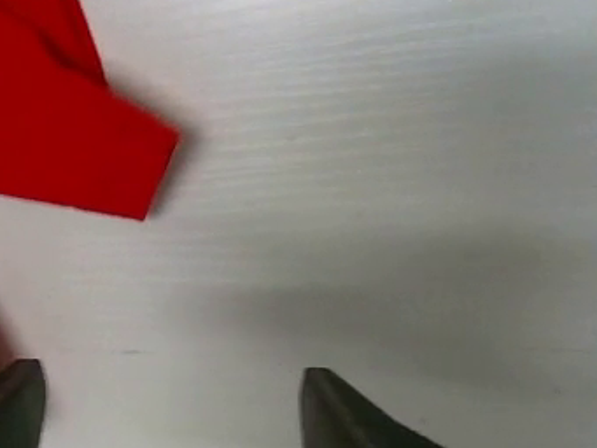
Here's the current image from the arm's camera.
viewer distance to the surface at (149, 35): 196 millimetres.
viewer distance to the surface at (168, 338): 233 millimetres.
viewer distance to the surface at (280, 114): 197 millimetres.
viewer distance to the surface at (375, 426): 105 millimetres.
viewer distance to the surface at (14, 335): 247 millimetres.
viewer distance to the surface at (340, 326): 218 millimetres.
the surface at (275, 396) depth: 233 millimetres.
